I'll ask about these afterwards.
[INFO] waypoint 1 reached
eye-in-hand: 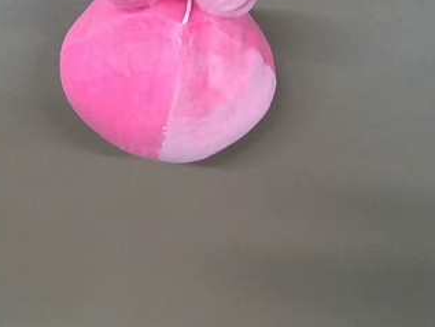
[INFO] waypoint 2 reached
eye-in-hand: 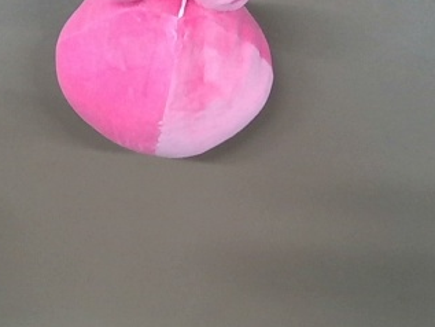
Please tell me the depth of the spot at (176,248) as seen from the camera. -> 57.1 cm
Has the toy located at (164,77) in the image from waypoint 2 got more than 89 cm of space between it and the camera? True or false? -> false
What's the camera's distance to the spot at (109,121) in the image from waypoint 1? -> 42.9 cm
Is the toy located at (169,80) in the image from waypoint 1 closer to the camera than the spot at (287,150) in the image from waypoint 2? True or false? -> true
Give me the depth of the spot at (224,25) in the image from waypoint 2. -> 39.4 cm
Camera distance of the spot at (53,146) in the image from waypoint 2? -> 54.0 cm
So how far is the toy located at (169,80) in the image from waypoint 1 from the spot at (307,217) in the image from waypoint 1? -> 24.8 cm
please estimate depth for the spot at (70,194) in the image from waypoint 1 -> 55.3 cm
